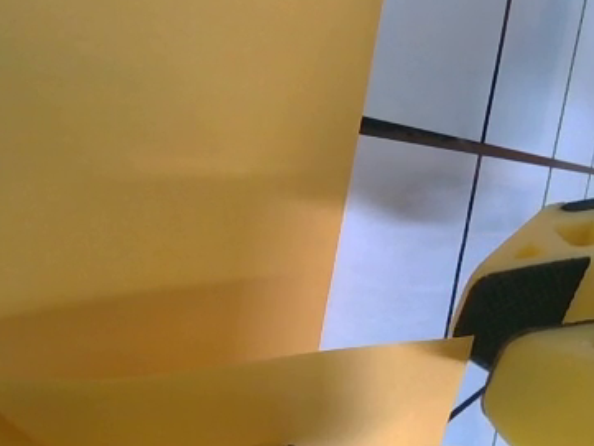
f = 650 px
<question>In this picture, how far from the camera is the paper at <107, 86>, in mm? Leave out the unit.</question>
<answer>87</answer>
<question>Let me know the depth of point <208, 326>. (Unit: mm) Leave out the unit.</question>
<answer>113</answer>
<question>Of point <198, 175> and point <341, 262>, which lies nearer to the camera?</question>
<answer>point <198, 175></answer>
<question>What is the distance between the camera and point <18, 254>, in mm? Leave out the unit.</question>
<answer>81</answer>
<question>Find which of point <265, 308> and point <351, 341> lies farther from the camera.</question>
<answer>point <351, 341></answer>
